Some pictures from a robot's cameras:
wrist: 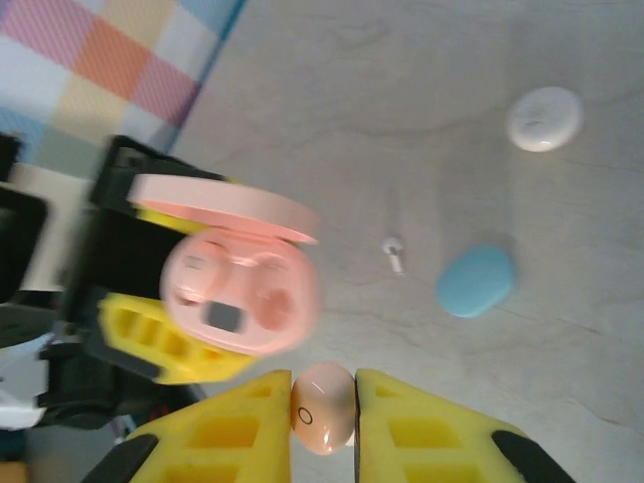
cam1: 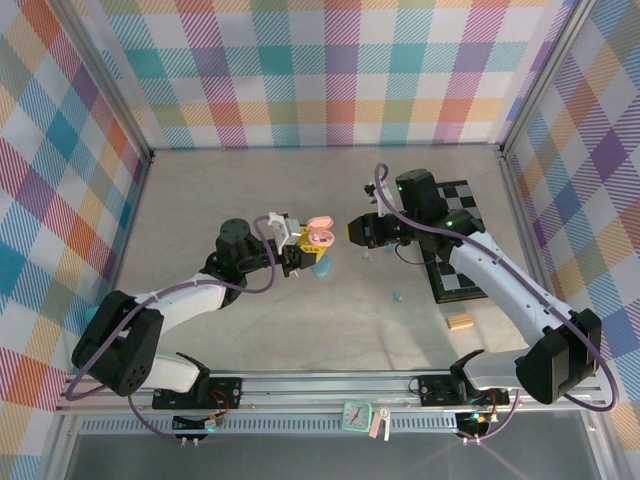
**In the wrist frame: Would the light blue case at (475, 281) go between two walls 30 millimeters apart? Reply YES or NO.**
NO

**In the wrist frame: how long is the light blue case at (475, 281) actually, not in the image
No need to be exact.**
I'd guess 59 millimeters.

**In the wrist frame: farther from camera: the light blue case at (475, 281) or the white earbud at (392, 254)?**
The white earbud, it's more distant.

